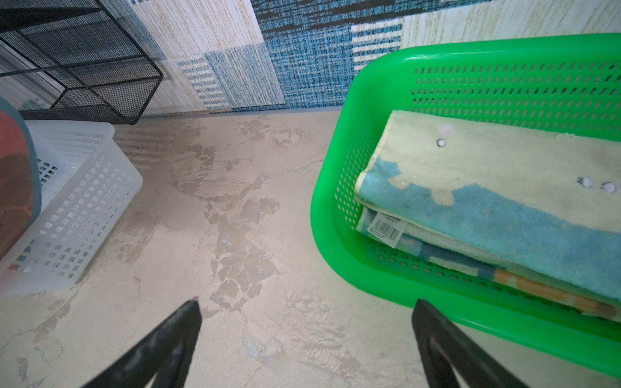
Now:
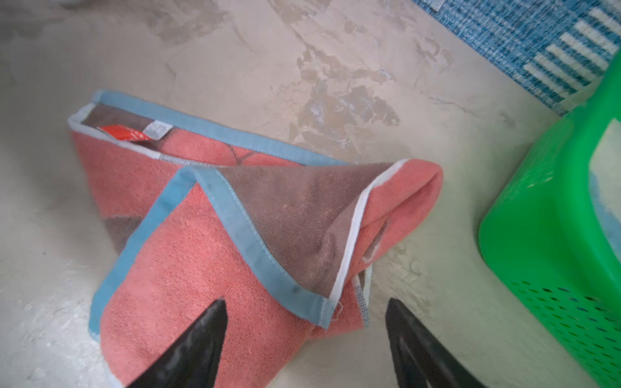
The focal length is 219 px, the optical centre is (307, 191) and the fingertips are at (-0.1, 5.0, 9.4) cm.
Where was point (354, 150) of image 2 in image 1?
[256, 248]
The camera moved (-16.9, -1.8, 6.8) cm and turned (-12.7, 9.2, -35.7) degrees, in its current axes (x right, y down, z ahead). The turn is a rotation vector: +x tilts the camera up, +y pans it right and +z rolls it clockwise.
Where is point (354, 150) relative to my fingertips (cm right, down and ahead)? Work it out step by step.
Match in image 1: (256, 248)
Lens distortion: small
Corrected for the turn = (256, 248) rotated by (12.7, -9.2, 35.7) degrees = (210, 150)
Parallax in x = 210 - 354 = -144 px
Pixels from centre = 210 - 307 = -97 px
Depth = (focal length * move right - pixels from centre * move ahead) / parallax = (219 * (-16.9) - (-97) * 6.8) / (-144) = (-3701.1 - (-659.6)) / (-144) = -3041.5 / (-144) = 21.1 cm
Right of the camera: about 4.6 cm
Down from the camera: about -3.7 cm
From the fingertips = (right, down, depth) - fingertips = (4.6, -3.7, 21.1) - (-0.1, 5.0, 9.4) = (4.7, -8.7, 11.7) cm
Between the fingers? no
